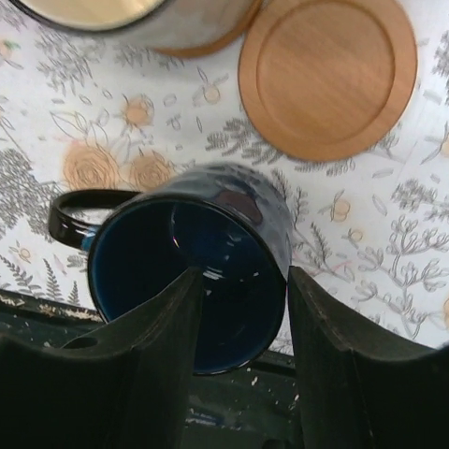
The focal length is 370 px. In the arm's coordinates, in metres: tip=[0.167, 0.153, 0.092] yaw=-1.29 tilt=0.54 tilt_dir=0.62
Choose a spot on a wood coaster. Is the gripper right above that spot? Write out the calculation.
Wood coaster: pixel (327, 65)
Going straight down, the gripper lands at: (273, 211)
Gap right in the picture ≈ 0.027 m
Gap up in the picture ≈ 0.082 m
Picture right, in the arm's axes = (cos(yaw), sin(yaw)) = (cos(-1.29), sin(-1.29)) = (0.277, -0.961)
Picture up, in the arm's axes = (-sin(yaw), cos(yaw)) = (0.961, 0.277)
Move = gap right · picture right + gap up · picture up = 0.027 · (0.277, -0.961) + 0.082 · (0.961, 0.277) = (0.086, -0.003) m
Goal = tip + move = (0.167, 0.153) + (0.086, -0.003) = (0.253, 0.150) m
Distance to move = √(0.086² + (-0.003)²) = 0.086 m
Lined up (within 0.02 m)? 0.086 ≥ 0.02, so no
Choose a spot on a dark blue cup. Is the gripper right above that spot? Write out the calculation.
Dark blue cup: pixel (167, 240)
Going straight down, the gripper lands at: (273, 211)
Gap right in the picture ≈ -0.061 m
Gap up in the picture ≈ -0.016 m
Picture right, in the arm's axes = (cos(yaw), sin(yaw)) = (cos(-1.29), sin(-1.29)) = (0.277, -0.961)
Picture up, in the arm's axes = (-sin(yaw), cos(yaw)) = (0.961, 0.277)
Move = gap right · picture right + gap up · picture up = -0.061 · (0.277, -0.961) + (-0.016) · (0.961, 0.277) = (-0.032, 0.054) m
Goal = tip + move = (0.167, 0.153) + (-0.032, 0.054) = (0.135, 0.207) m
Distance to move = √((-0.032)² + 0.054²) = 0.063 m
Lined up (within 0.02 m)? 0.063 ≥ 0.02, so no
